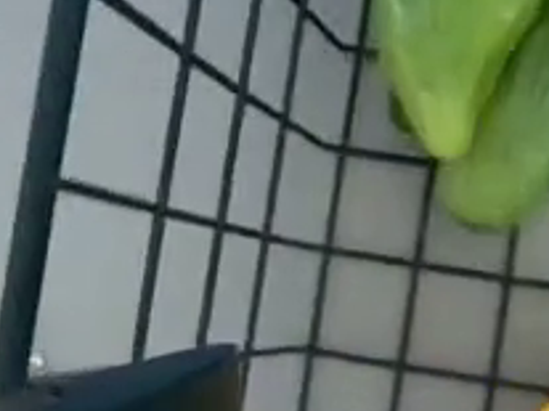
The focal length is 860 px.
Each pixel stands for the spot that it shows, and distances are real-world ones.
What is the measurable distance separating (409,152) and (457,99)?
52mm

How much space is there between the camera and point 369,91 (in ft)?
0.803

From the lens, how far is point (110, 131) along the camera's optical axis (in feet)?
0.829

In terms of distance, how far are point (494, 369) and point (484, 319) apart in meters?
0.014

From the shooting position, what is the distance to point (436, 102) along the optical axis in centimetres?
19.2

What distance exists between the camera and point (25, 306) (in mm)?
122

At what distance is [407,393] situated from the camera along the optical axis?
0.776 ft

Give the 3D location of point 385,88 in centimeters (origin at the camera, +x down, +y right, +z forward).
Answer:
(-3.3, 3.2, 24.5)

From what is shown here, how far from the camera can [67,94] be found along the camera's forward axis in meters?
0.126

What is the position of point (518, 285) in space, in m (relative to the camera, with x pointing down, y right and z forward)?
(0.022, 0.068, 0.234)

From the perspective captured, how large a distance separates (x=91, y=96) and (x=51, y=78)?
0.132 meters

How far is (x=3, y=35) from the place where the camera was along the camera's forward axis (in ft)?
0.853

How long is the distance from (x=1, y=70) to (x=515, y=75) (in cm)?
14.9

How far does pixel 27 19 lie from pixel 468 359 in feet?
0.526

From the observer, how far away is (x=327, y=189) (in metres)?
0.244

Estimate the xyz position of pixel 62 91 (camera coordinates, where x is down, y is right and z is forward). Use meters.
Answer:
(-0.016, -0.030, 0.125)

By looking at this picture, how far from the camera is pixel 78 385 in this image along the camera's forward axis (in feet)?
0.260
